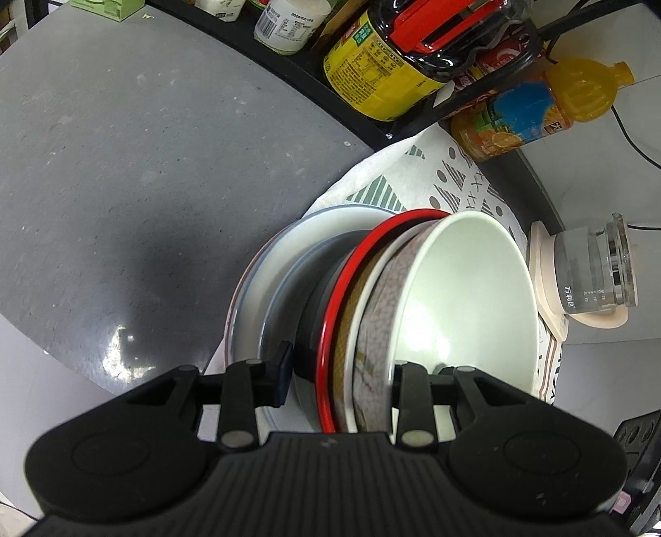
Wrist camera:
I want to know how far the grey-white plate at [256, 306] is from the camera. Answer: Approx. 0.174 metres.
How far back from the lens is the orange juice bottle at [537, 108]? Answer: Approx. 0.266 metres.
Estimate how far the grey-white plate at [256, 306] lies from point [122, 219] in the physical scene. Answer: Approx. 0.116 metres.
